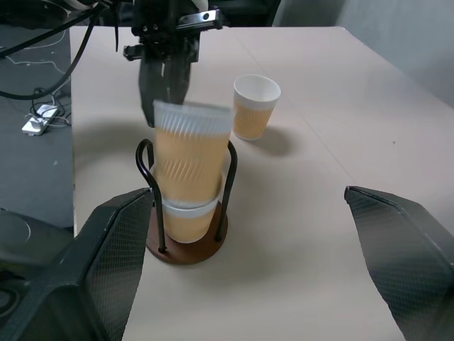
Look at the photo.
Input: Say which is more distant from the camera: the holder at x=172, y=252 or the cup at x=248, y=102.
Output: The cup.
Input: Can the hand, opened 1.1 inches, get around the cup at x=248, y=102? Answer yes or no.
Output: No.
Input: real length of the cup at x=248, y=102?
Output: 3.9 inches.
